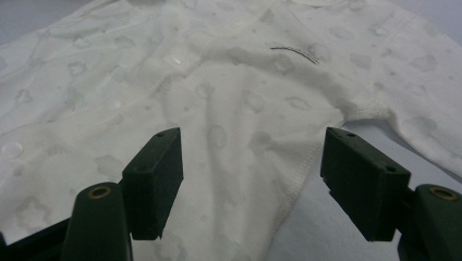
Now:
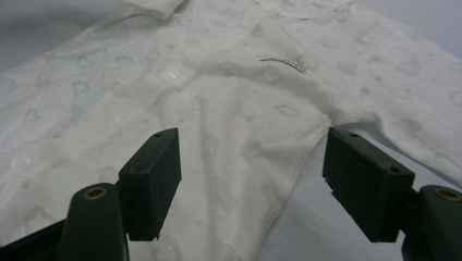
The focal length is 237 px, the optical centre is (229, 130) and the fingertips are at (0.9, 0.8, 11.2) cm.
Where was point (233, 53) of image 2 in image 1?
[242, 40]
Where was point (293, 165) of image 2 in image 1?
[304, 161]
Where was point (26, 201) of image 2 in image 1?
[19, 190]
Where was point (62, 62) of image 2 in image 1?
[57, 41]
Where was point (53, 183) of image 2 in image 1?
[48, 171]
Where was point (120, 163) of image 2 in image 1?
[120, 152]
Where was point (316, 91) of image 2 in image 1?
[329, 84]
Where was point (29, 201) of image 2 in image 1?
[22, 190]
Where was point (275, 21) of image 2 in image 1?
[286, 7]
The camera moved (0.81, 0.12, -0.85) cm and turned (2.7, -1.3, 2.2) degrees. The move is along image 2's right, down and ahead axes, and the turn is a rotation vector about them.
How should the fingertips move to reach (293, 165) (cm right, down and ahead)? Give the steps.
In image 1: (304, 161)
Lens distortion: small
Without the rotation = (304, 161) rotated by (-2.7, 1.3, -2.2) degrees = (312, 170)
Disparity in x = 312 - 293 = 19 px
Pixels from centre = 312 - 229 = 83 px
Depth = (focal length * move right - pixels from centre * move ahead) / disparity = (237 * 0.81 - 83 * (-0.85)) / 19 = (191.97 - (-70.55)) / 19 = 262.52 / 19 = 13.8 cm
Right of the camera = (x - centre x) * depth / focal length = (293 - 229) * 13.8 / 237 = 3.7 cm
Down from the camera = (y - centre y) * depth / focal length = (165 - 130) * 13.8 / 237 = 2.0 cm
From the fingertips = (right, down, depth) - fingertips = (3.7, 2.0, 13.8) - (0.9, 0.8, 11.2) = (2.8, 1.2, 2.6) cm
Between the fingers? no
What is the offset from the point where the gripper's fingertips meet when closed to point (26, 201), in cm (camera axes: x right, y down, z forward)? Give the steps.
In image 1: (19, 190)
Lens distortion: small
Without the rotation = (19, 190) rotated by (-2.7, 1.3, -2.2) degrees = (28, 209)
Disparity in y = 209 - 201 = 8 px, too small to triangulate
Estimated depth: about 12.9 cm
Right of the camera: about -11.2 cm
Down from the camera: about 3.9 cm
From the fingertips = (right, down, depth) - fingertips = (-11.2, 3.9, 12.9) - (0.9, 0.8, 11.2) = (-12.1, 3.1, 1.7) cm
Between the fingers? no
